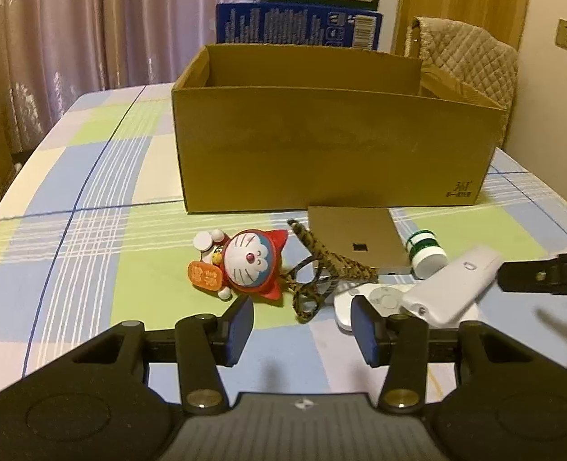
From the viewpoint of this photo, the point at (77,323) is twenty-two centimetres away.
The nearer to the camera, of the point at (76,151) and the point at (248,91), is the point at (248,91).
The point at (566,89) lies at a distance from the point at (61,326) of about one hundred twenty centimetres.
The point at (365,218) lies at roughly thirty-three centimetres from the camera.
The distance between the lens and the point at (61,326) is twenty-two centimetres.
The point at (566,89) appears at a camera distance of sixty-six centimetres.
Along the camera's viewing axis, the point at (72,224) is thirty-one centimetres out.
